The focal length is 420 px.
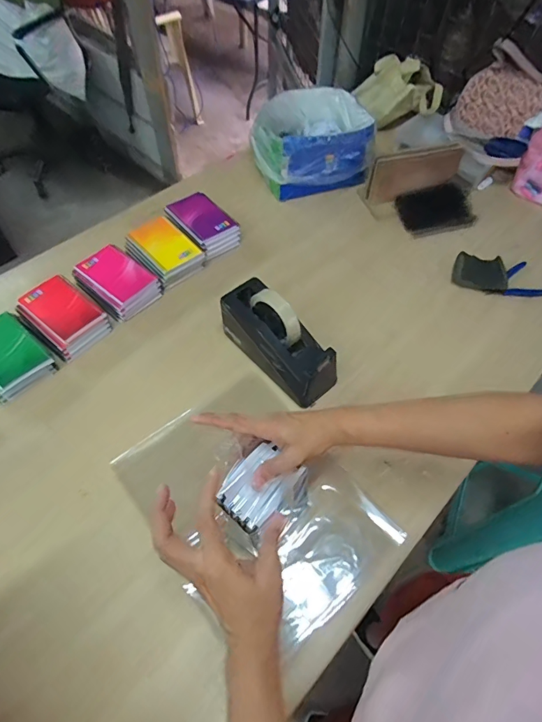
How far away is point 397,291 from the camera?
83.8 centimetres

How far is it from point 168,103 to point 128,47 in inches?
12.01

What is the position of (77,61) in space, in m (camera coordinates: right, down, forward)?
(-1.033, -1.604, 2.240)

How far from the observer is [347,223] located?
2.996 feet

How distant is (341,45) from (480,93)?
1.450 ft

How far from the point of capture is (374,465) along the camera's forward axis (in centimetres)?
60.7

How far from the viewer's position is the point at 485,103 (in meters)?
1.062

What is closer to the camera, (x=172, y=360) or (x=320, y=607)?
(x=320, y=607)

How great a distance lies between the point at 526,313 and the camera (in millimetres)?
800

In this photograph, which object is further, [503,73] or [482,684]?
[503,73]

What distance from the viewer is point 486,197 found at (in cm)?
100.7

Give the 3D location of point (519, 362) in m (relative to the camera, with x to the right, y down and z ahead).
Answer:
(0.446, 0.002, 0.751)

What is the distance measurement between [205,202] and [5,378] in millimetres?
506

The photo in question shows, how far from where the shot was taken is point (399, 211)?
0.953 m

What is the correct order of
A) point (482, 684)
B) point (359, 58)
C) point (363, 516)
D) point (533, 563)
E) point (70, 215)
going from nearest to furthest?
point (482, 684) < point (533, 563) < point (363, 516) < point (359, 58) < point (70, 215)

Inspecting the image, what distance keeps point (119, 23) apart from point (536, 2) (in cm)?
202.0

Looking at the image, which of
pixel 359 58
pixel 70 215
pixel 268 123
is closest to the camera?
pixel 268 123

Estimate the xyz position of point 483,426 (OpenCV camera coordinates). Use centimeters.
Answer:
(20.5, 6.3, 40.3)

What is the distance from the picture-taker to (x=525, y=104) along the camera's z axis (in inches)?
40.07

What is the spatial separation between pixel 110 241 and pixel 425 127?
826 millimetres

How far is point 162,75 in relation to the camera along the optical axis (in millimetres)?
2228

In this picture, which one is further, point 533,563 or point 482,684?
point 533,563

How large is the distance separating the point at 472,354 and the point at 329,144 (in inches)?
19.91
